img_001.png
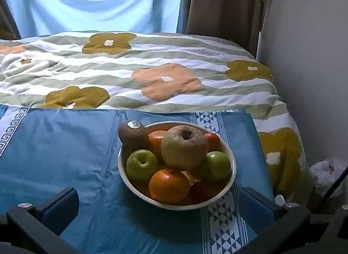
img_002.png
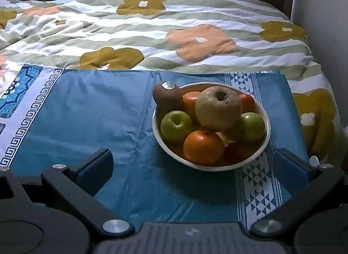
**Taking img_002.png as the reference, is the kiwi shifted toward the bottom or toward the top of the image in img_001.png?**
toward the bottom

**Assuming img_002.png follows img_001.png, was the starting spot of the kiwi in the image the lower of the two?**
yes

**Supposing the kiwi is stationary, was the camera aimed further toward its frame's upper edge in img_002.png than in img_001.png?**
no

